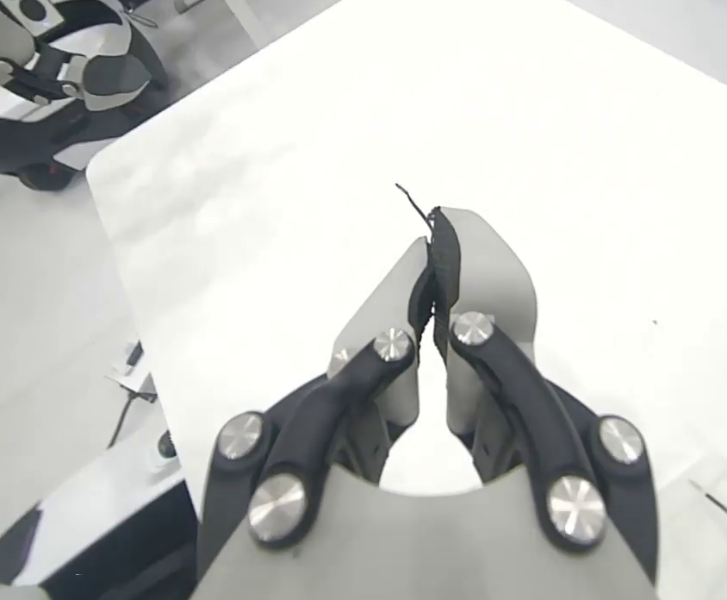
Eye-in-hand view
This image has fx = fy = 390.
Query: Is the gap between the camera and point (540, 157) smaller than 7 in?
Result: no
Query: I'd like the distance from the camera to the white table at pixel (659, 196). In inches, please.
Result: 10 in
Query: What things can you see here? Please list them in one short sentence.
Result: I can see a two-fingered gripper, a thin dark strand, a white table, and some black and white equipment at the left.
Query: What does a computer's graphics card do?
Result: It processes and renders the images that are shown on the screen.
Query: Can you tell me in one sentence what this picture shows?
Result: A grey and black robot gripper holds a thin dark strand between its fingertips above a white table, with other equipment visible on the left.
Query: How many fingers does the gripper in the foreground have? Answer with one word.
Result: Two
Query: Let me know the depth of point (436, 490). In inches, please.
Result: 12 in
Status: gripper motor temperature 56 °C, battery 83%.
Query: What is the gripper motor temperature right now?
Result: It's 56 °C.
